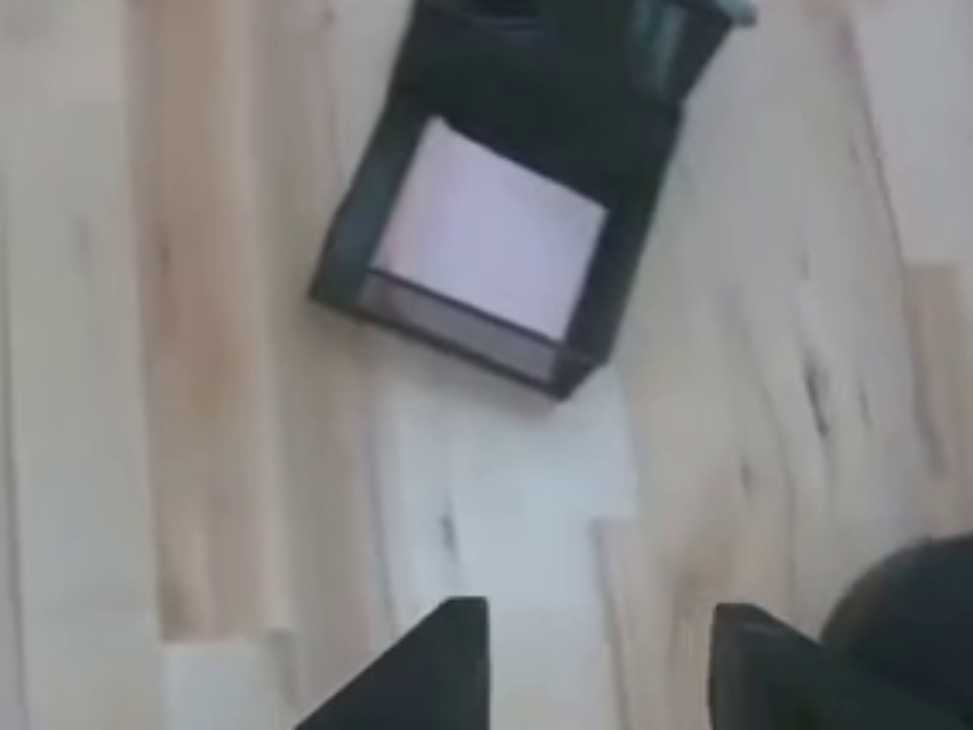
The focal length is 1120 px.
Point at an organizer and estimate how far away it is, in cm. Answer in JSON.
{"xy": [529, 118], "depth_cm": 42.3}
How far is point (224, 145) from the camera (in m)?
0.42
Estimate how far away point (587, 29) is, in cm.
43.1
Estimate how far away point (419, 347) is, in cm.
41.5
